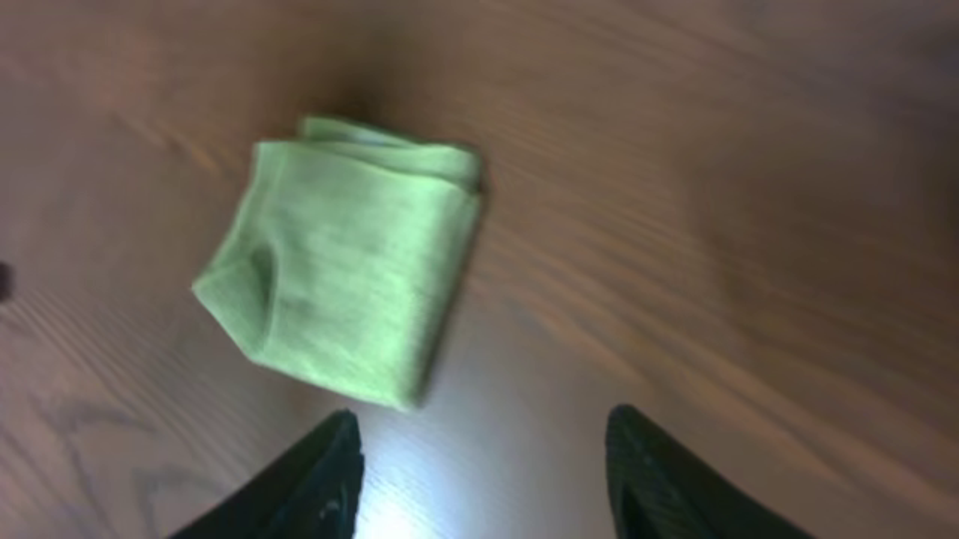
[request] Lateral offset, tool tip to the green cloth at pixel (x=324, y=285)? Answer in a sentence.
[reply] Measured left/right from the fingertips, the green cloth at pixel (x=324, y=285) sits 9.7 cm to the left.
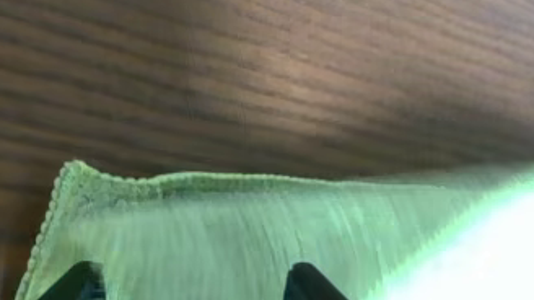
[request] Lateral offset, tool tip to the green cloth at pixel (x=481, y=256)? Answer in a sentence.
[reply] Measured left/right from the fingertips, the green cloth at pixel (x=481, y=256) sits 10.6 cm to the right.
